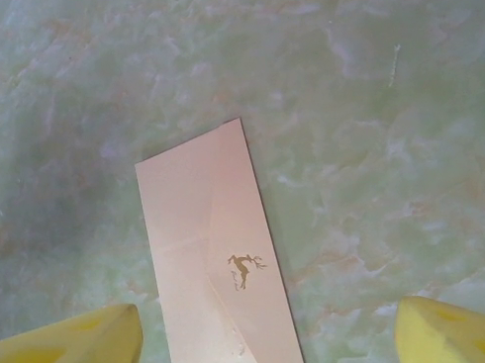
Operator: Toward which side edge of the image should the small gold deer be moved to line up with the gripper? Format: JSON
Robot: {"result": "right"}
Operator: Looking at the picture, is the envelope to the right or to the left of the fingertips? Format: JSON
Robot: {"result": "left"}
Operator: If the small gold deer were slid to the envelope, which way would it move in the image, down or up? Format: JSON
Robot: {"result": "down"}
